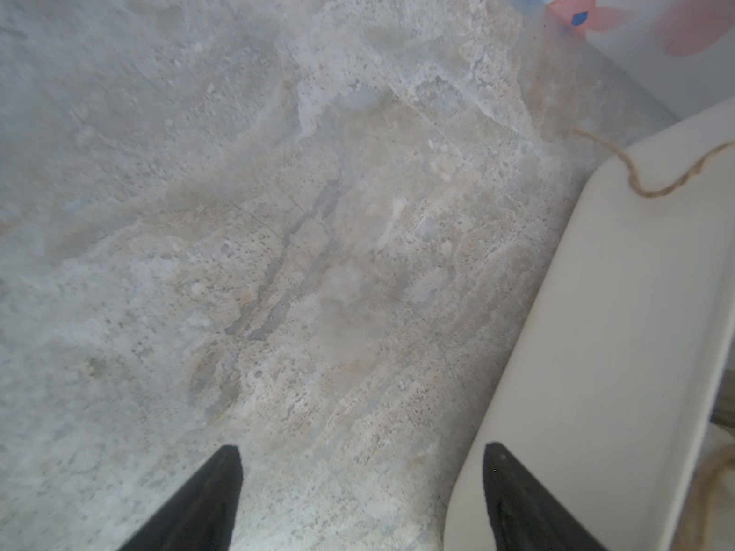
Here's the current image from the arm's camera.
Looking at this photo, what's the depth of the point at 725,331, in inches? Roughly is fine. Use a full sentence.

The point at 725,331 is at a depth of 3 in.

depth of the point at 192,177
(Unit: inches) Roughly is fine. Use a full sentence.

The point at 192,177 appears at a camera distance of 4 in.

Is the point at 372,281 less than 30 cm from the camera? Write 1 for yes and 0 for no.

1

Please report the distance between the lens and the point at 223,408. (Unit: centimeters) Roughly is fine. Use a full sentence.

The range from the camera to the point at 223,408 is 11 cm.

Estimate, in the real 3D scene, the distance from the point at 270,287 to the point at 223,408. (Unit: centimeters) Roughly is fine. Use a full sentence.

The segment joining the point at 270,287 and the point at 223,408 has a length of 4 cm.

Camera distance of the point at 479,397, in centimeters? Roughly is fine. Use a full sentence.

The z-distance from the camera to the point at 479,397 is 15 cm.

